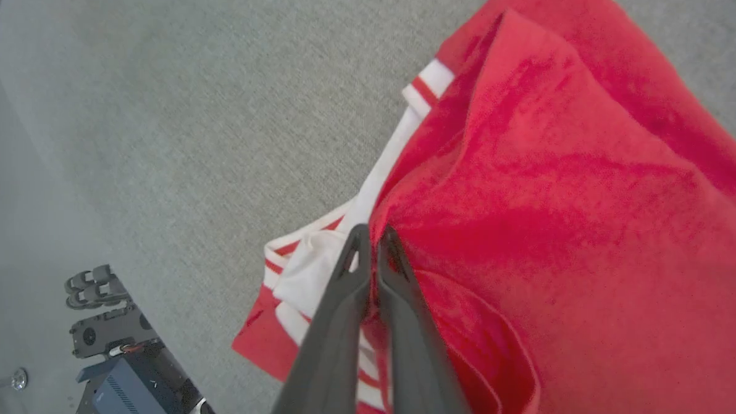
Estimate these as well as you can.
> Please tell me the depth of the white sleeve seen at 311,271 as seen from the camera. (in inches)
4.7 in.
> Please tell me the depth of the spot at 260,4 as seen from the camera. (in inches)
5.9 in.
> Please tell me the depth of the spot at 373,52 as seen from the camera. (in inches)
5.4 in.
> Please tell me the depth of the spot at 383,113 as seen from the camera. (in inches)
5.3 in.
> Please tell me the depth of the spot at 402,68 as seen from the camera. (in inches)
5.3 in.
